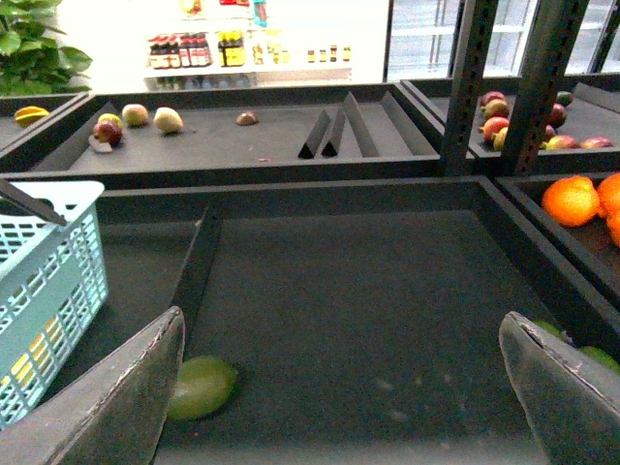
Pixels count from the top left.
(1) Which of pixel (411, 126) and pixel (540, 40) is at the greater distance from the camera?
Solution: Pixel (411, 126)
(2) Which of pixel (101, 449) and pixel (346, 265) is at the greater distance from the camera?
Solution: Pixel (346, 265)
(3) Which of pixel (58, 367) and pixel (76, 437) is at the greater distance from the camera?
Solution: Pixel (58, 367)
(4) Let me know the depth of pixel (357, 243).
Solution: Approximately 76.2 cm
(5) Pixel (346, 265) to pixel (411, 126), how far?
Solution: Approximately 63.6 cm
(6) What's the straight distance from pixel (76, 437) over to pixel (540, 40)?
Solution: Approximately 88.0 cm
